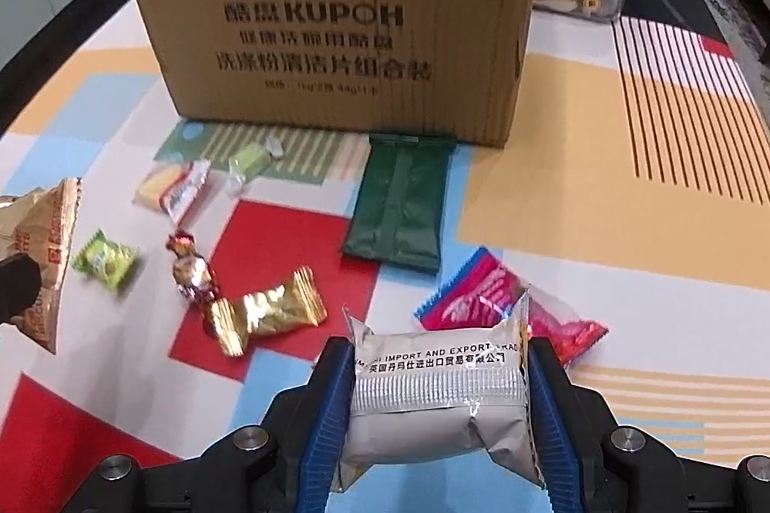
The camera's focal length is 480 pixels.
Which is nearer to bumping into the top border of the picture: the silver-white snack pack or the dark green pouch? The dark green pouch.
Which side of the photo, top or bottom, should a crop start from so that the dark green pouch disappears before the silver-white snack pack? Top.
Suppose the lens is sharp at the distance of the pink-red packet @ (484, 290). Is the silver-white snack pack blurry from being behind the focus or in front of the focus? In front of the focus.
